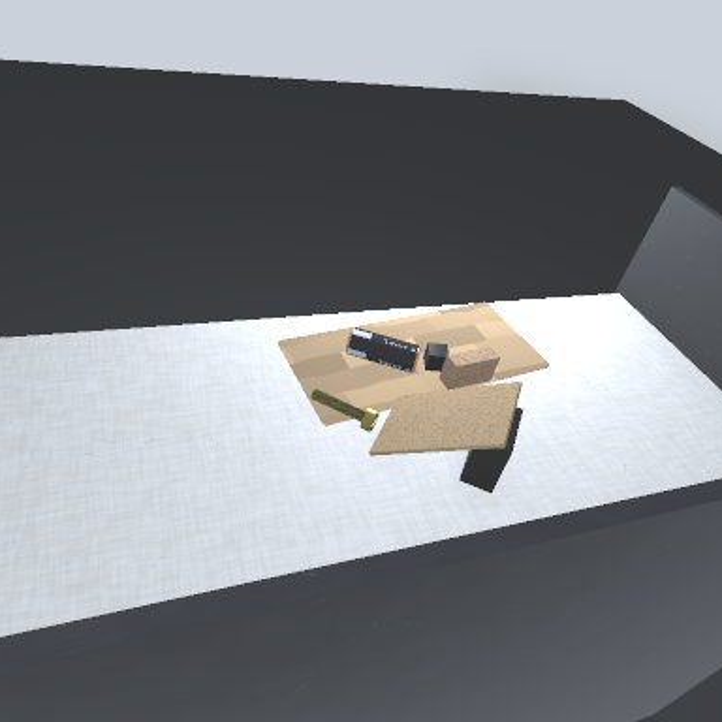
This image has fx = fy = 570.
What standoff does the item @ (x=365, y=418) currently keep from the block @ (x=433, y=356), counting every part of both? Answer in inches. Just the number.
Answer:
6.9
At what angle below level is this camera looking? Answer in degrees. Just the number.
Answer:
41
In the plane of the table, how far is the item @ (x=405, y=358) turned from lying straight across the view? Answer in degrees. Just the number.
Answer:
15
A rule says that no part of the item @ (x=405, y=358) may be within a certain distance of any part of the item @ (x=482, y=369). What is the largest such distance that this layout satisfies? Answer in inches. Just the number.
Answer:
1.8
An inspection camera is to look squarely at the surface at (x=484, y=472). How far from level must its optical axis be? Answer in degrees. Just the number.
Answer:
0
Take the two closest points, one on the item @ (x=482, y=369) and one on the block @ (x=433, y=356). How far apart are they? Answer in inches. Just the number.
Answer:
0.5
